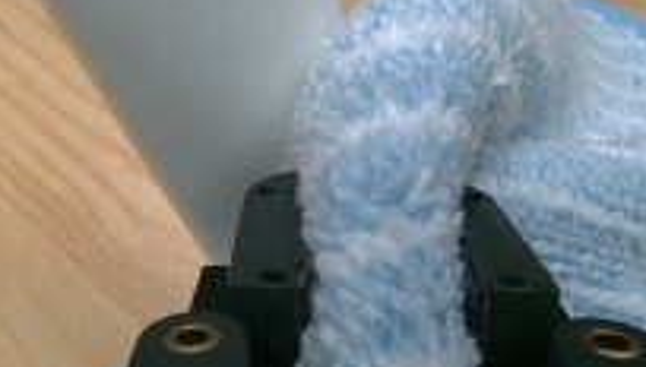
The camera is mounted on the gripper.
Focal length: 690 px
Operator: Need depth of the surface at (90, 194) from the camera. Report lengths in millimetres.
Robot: 170
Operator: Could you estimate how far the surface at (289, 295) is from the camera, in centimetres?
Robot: 7.7
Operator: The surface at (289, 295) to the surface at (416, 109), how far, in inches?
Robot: 1.3
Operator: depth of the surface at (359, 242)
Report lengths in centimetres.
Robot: 8.5
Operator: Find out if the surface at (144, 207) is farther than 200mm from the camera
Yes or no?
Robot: No.
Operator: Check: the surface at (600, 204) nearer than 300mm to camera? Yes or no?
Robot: Yes.
